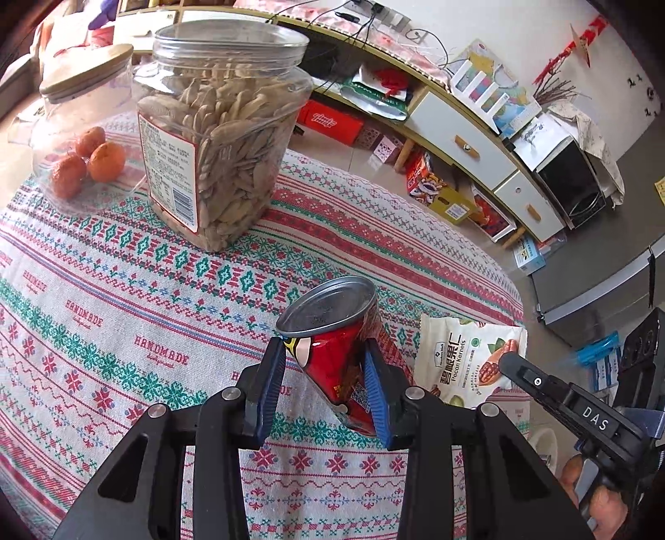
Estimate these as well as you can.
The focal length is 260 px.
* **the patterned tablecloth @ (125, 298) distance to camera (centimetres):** 13.7
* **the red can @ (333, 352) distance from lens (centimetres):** 10.5
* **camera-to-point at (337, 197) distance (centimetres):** 25.3
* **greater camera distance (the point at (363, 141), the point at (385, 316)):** point at (363, 141)
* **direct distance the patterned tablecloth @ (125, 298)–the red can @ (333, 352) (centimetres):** 14.8
